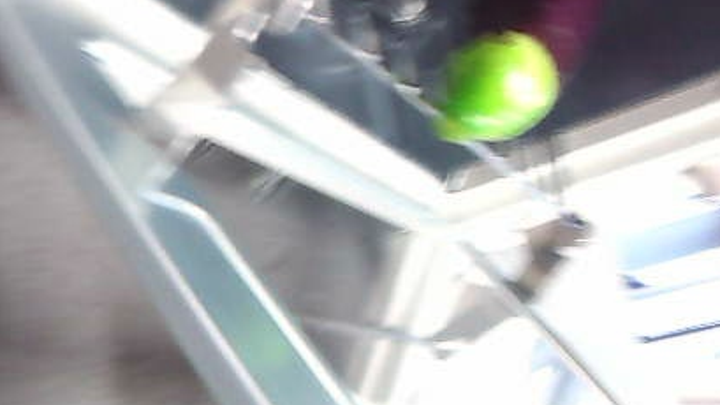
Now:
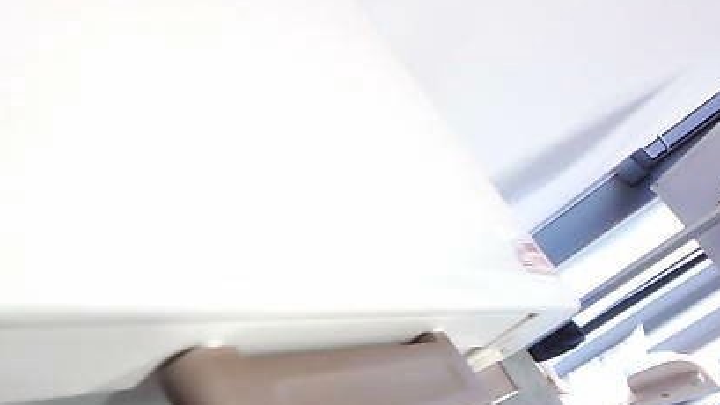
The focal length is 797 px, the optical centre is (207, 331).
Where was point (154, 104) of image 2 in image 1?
out of view
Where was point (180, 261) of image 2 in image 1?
out of view
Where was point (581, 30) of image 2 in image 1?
out of view
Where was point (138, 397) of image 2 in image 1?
out of view
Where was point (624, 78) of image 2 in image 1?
out of view
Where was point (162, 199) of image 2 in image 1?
out of view
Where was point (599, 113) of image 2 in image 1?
out of view
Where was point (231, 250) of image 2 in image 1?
out of view
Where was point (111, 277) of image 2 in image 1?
out of view
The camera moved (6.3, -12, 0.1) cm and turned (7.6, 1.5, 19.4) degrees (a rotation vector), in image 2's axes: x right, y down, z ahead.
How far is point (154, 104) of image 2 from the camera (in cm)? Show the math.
Same point in image 1: out of view, so can't triangulate
Depth ≈ 16.9 cm
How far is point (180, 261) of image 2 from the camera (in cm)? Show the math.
Same point in image 1: out of view, so can't triangulate
Depth ≈ 13.9 cm
